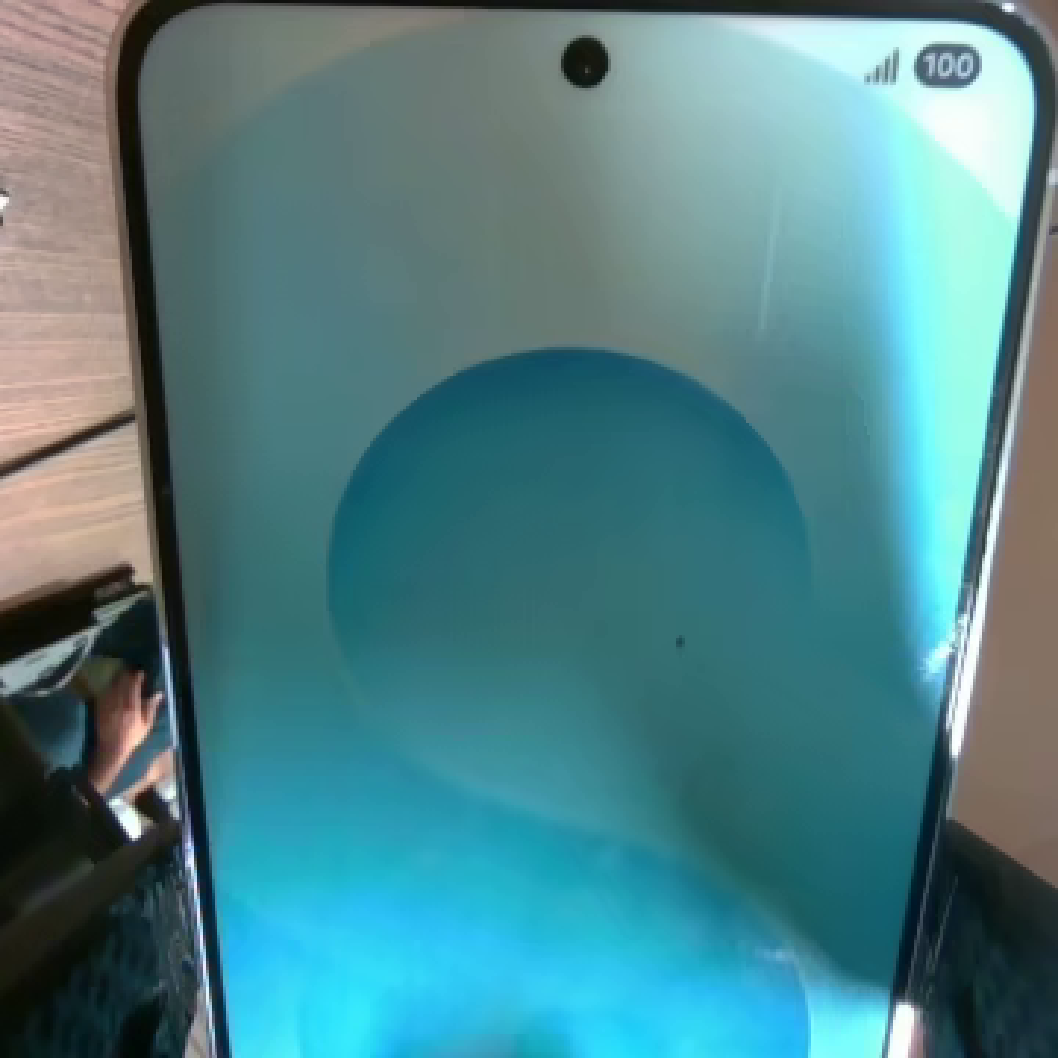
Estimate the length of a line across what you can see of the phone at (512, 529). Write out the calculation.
Actual size ≈ 7.2 cm
Edge pixels: (154, 529), (991, 529)
Size in pixels = 991 − 154 = 837 px
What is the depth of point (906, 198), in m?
0.073
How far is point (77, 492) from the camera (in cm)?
42.0
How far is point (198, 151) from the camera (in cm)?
7.4
